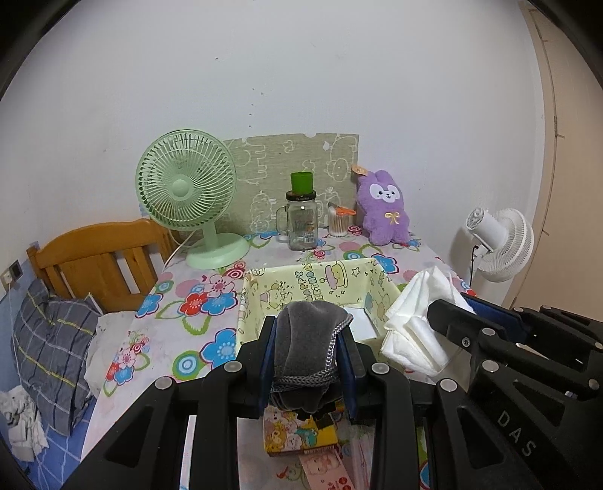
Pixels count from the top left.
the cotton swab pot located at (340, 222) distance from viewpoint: 24.4 inches
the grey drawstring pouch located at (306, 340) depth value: 3.6 inches
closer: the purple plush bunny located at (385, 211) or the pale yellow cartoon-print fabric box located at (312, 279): The pale yellow cartoon-print fabric box
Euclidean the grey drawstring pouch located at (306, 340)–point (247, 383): 1.2 inches
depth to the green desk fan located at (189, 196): 15.4 inches
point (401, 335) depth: 4.7 inches
